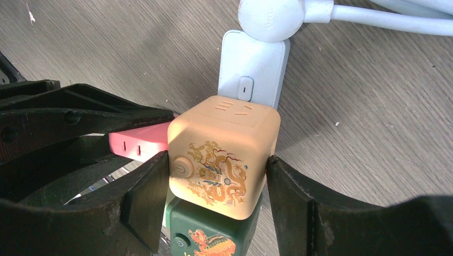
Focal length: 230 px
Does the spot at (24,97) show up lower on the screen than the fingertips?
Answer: No
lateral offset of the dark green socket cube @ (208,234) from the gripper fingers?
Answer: Left 7 mm
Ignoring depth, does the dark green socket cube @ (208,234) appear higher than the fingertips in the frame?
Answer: No
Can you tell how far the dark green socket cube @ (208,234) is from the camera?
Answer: 156 mm
